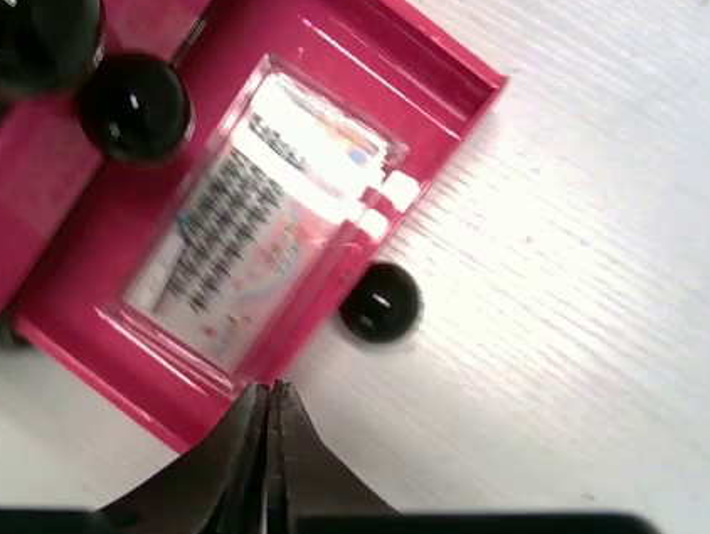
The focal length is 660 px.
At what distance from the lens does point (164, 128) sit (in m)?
0.173

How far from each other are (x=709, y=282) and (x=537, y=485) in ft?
0.332

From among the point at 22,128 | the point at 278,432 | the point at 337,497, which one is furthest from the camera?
the point at 22,128

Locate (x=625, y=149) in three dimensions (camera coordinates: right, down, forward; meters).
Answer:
(0.103, -0.044, 0.265)

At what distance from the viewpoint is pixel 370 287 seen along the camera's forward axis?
23.1 centimetres

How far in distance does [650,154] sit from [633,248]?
0.036 meters

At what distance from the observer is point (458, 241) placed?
26.4cm

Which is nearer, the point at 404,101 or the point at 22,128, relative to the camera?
the point at 22,128

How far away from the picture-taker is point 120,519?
0.228ft

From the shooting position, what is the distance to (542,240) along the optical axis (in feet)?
0.864

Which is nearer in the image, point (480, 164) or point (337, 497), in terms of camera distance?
point (337, 497)

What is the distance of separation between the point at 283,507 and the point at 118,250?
0.197 meters

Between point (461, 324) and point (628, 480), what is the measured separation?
3.45 inches

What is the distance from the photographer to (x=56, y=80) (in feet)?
0.387

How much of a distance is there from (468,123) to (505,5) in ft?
0.189

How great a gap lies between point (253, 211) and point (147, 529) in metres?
0.201

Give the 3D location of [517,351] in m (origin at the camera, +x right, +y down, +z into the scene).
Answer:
(0.063, 0.033, 0.261)

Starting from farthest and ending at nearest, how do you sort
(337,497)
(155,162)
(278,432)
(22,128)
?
(155,162) → (22,128) → (278,432) → (337,497)

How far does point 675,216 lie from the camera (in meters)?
0.263

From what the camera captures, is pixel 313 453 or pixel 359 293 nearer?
pixel 313 453

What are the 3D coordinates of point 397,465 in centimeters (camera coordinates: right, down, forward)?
(1.7, 7.9, 25.8)

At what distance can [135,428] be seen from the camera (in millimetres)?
261

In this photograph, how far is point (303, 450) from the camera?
100mm
